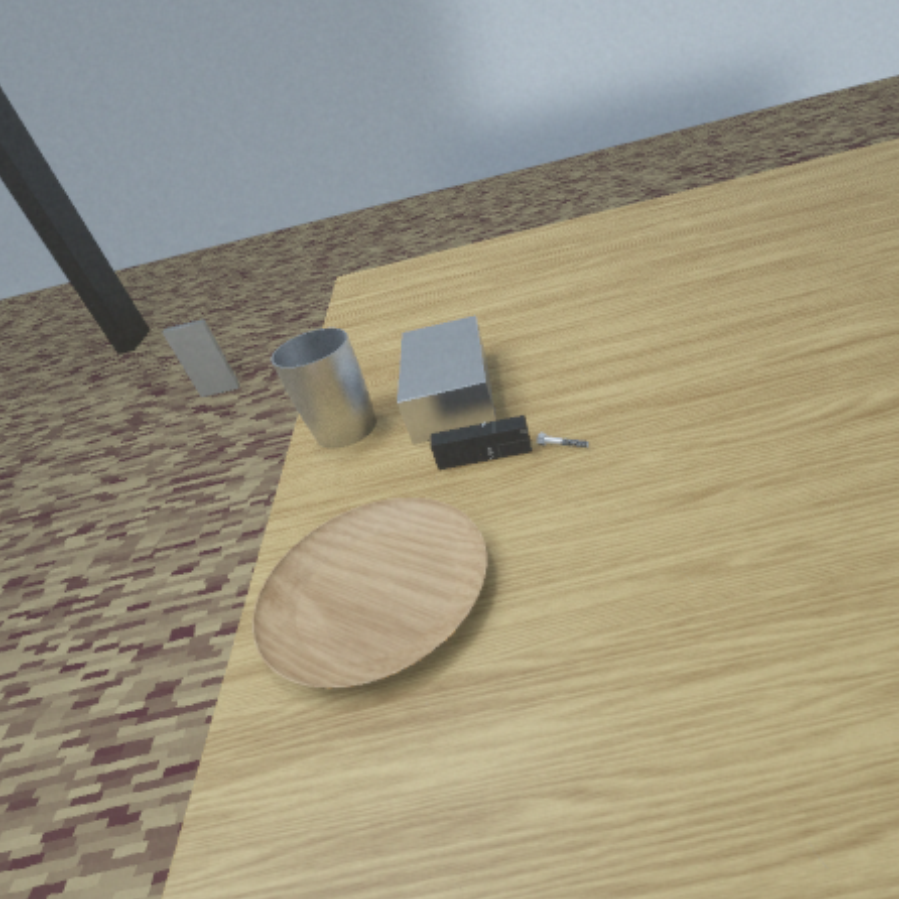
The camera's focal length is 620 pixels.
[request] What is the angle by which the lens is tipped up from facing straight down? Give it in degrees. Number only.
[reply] 55
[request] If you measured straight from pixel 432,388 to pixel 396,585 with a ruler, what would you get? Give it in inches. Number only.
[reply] 7.1
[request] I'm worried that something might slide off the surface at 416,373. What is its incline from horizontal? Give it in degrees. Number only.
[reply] 0
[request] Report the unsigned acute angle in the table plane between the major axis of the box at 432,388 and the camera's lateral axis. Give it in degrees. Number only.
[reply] 88
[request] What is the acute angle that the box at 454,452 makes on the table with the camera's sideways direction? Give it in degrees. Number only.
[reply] 1
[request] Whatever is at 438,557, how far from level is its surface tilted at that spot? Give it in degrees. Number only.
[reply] 1
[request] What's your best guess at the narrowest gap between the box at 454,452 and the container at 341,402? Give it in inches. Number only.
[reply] 3.4
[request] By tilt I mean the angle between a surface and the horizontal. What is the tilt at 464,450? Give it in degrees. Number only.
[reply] 89
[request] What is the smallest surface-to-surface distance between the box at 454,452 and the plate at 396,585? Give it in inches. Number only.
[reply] 1.8
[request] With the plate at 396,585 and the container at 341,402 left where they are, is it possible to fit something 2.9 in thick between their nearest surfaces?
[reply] yes
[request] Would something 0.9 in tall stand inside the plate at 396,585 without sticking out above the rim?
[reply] no
